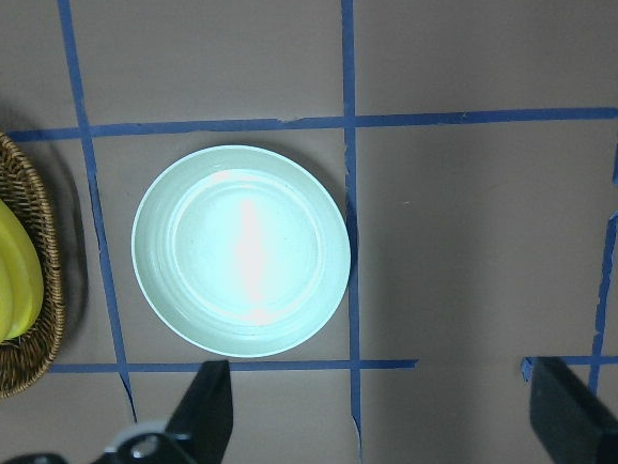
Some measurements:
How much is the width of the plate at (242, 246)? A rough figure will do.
8 in
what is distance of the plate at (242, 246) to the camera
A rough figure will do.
18 in
